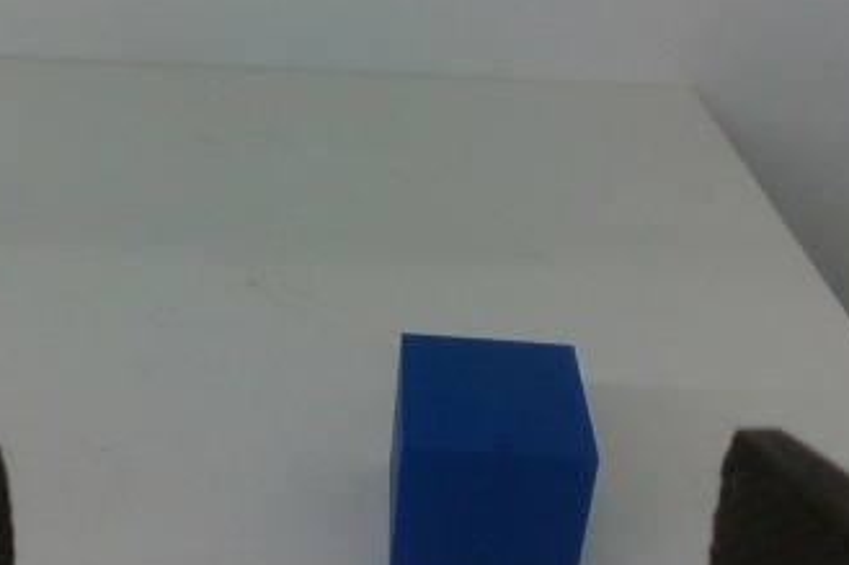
Operator: Does the TCP fall short of the blue cube located at (494, 468) after 70mm along its heading? Reply YES or NO.
Robot: YES.
Operator: left/right distance from the fingertips to the blue cube located at (494, 468)
I need it in mm.
Robot: For the blue cube located at (494, 468): 40mm right.
